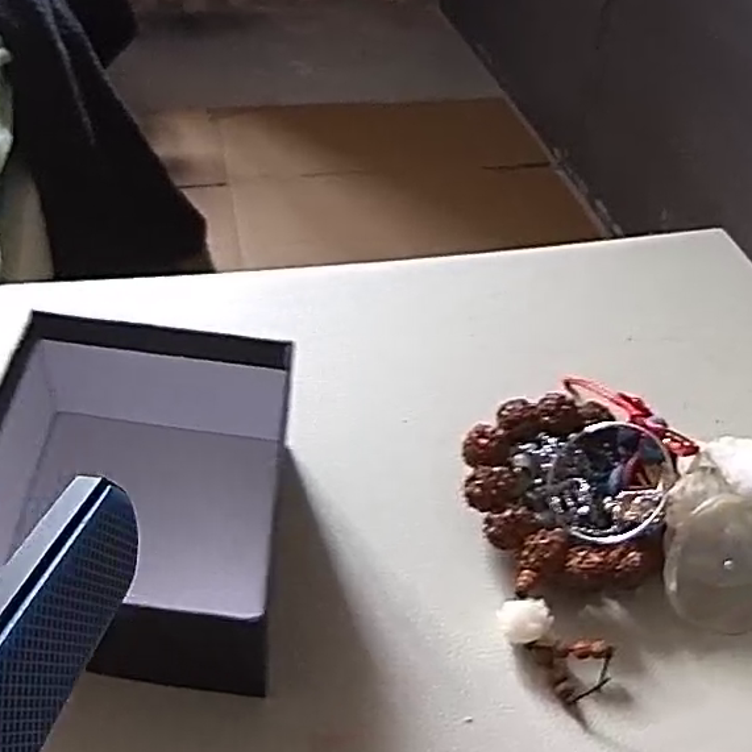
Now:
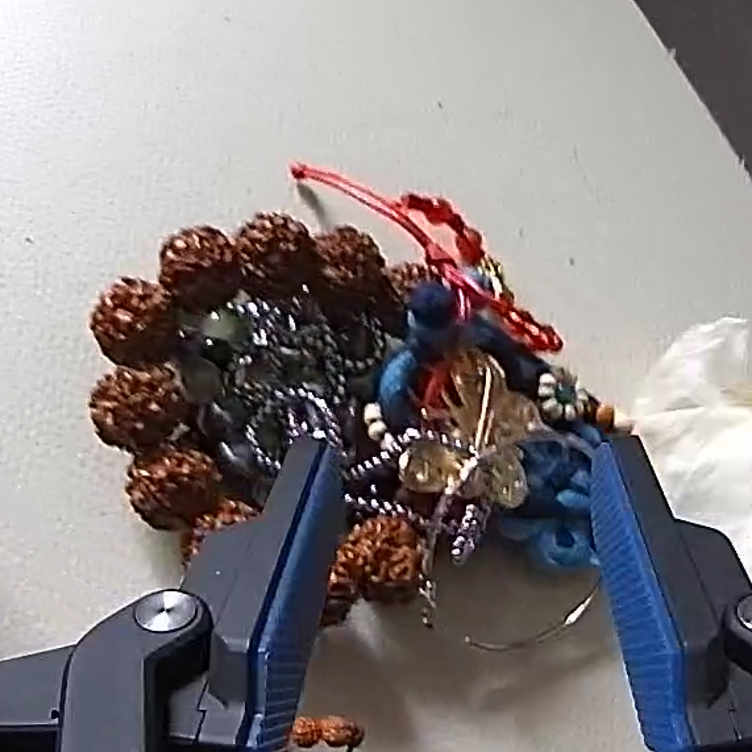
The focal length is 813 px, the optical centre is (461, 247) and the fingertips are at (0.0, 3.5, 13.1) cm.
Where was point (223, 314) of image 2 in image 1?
[533, 442]
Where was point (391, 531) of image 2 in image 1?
[626, 545]
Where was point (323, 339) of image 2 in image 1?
[586, 454]
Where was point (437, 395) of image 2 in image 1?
[638, 481]
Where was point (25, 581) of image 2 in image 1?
[424, 587]
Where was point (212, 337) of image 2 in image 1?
[529, 454]
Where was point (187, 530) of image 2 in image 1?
[518, 549]
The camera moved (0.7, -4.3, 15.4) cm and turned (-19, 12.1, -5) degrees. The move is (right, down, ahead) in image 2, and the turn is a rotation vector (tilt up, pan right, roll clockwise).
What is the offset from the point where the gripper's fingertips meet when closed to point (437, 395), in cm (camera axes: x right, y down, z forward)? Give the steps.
In image 1: (638, 481)
Lens distortion: too large to triangulate
Depth by eye ≈ 16.6 cm
Right of the camera = (x − centre x) × depth / focal length = (437 − 461) × 16.6 / 813 = -0.5 cm
Down from the camera = (y − centre y) × depth / focal length = (395 − 247) × 16.6 / 813 = 3.0 cm
From the fingertips = (right, down, depth) − fingertips = (-0.5, 3.0, 16.6) − (0.0, 3.5, 13.1) = (-0.5, -0.5, 3.5) cm
Between the fingers? no
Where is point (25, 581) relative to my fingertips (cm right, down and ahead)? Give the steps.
In image 1: (424, 587)
Lens distortion: too large to triangulate
Depth by eye ≈ 13.6 cm
Right of the camera ≈ -8.7 cm
Down from the camera ≈ 6.7 cm
From the fingertips = (right, down, depth) − fingertips = (-8.7, 6.7, 13.6) − (0.0, 3.5, 13.1) = (-8.7, 3.2, 0.5) cm
Between the fingers? no
